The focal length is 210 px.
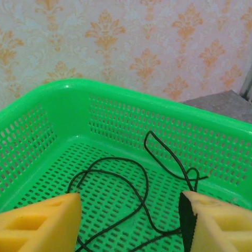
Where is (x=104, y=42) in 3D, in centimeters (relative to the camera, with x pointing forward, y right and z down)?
(31.0, -3.2, -12.6)

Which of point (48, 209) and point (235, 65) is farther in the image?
point (235, 65)

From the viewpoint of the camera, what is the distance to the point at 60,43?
0.287m

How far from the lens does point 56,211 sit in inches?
2.89

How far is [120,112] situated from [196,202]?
23.6 cm

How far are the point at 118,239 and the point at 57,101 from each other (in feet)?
0.680

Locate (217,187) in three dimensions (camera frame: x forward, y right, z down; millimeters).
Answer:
(287, 127, 85)

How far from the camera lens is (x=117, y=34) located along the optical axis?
310 millimetres

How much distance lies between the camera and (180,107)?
10.60 inches

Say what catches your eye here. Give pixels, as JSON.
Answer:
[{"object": "black cable", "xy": [138, 184]}]

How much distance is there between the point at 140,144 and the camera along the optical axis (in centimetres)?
31.9

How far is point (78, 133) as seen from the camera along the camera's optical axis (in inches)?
13.83

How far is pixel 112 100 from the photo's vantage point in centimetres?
30.2

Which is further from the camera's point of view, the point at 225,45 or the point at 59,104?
the point at 225,45

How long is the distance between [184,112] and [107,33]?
6.30 inches

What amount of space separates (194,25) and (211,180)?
0.254m

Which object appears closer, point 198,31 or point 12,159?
point 12,159

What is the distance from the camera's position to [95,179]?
294mm
